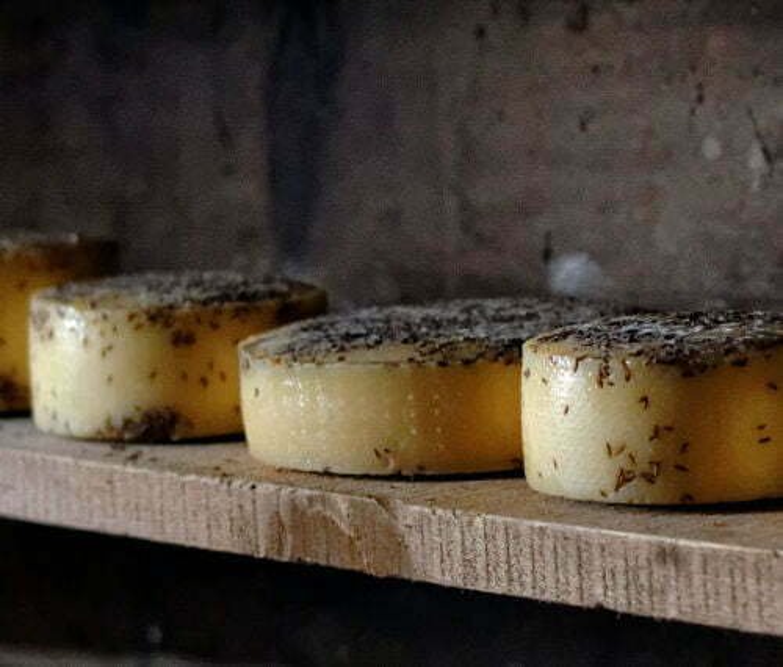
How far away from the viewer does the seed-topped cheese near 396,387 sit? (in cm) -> 130.8
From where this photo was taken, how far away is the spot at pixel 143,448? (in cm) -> 145.5
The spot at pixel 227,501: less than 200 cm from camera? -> yes
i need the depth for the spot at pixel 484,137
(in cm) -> 156.4
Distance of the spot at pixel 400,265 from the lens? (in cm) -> 162.1
